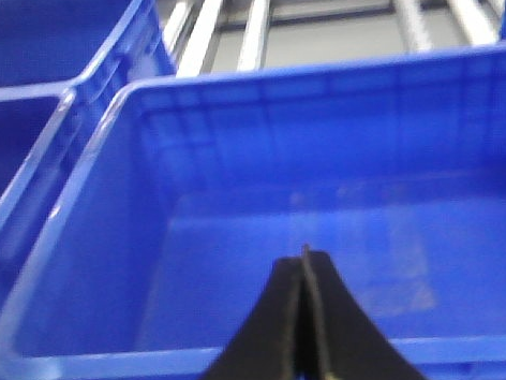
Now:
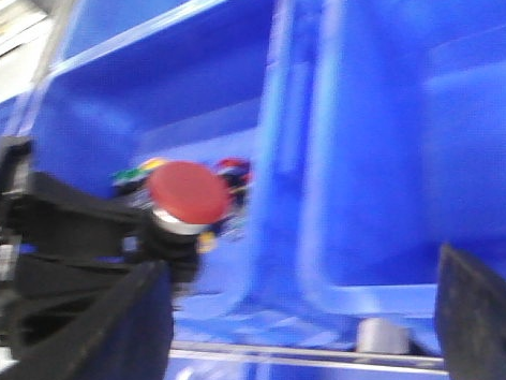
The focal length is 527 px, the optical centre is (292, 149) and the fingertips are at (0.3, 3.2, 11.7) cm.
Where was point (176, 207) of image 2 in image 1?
out of view
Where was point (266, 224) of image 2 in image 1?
out of view
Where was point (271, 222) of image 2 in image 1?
out of view
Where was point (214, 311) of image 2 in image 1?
out of view
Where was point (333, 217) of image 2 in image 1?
[40, 299]
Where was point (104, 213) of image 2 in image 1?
out of view
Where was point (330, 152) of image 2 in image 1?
[57, 241]
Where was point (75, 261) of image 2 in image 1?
out of view
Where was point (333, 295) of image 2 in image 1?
[17, 365]
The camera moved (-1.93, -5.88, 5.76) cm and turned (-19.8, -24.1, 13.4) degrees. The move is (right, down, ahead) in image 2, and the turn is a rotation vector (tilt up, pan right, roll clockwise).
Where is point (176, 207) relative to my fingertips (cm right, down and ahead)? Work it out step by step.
Same point in image 1: out of view, so can't triangulate
Depth ≈ 22.8 cm
Right of the camera = (x − centre x) × depth / focal length = (176 − 292) × 22.8 / 527 = -5.0 cm
Down from the camera = (y − centre y) × depth / focal length = (207 − 149) × 22.8 / 527 = 2.5 cm
Offset = (right, down, depth) − fingertips = (-5.0, 2.5, 22.8) − (0.3, 3.2, 11.7) = (-5.3, -0.7, 11.1) cm
If I closed now, would that point be between the fingertips? no
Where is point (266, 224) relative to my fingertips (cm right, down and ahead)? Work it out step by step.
Same point in image 1: out of view, so can't triangulate
Depth ≈ 36.9 cm
Right of the camera = (x − centre x) × depth / focal length = (266 − 292) × 36.9 / 527 = -1.8 cm
Down from the camera = (y − centre y) × depth / focal length = (224 − 149) × 36.9 / 527 = 5.3 cm
Offset = (right, down, depth) − fingertips = (-1.8, 5.3, 36.9) − (0.3, 3.2, 11.7) = (-2.1, 2.1, 25.2) cm
If I closed now, would that point be between the fingertips? no
